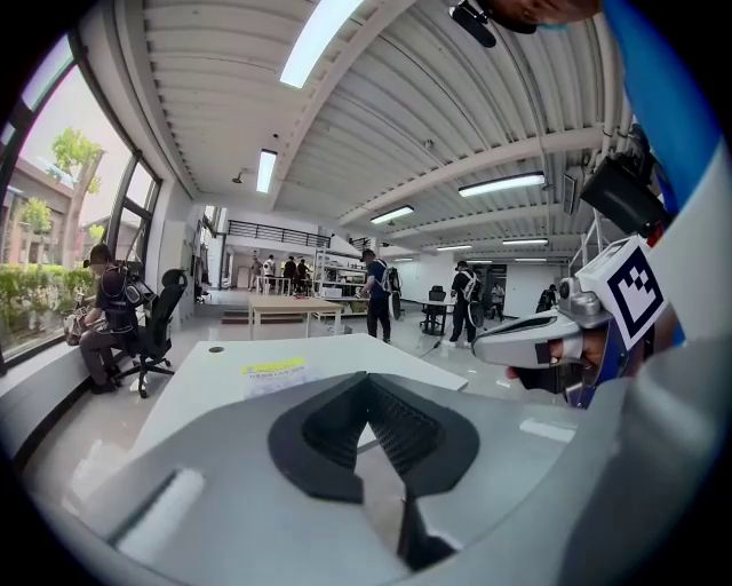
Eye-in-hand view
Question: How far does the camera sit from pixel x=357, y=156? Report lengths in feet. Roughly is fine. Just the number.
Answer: 7

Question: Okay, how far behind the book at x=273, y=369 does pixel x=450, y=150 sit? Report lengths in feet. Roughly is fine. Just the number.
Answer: 4

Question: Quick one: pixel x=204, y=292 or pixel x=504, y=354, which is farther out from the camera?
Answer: pixel x=204, y=292

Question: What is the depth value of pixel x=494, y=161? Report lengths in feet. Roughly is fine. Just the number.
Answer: 5

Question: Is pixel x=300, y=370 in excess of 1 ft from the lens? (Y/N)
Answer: Y

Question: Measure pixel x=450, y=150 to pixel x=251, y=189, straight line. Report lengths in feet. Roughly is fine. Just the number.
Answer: 13

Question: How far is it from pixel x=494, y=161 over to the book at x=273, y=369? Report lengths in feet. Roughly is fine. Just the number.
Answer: 10

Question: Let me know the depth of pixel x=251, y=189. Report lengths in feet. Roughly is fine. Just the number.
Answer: 10

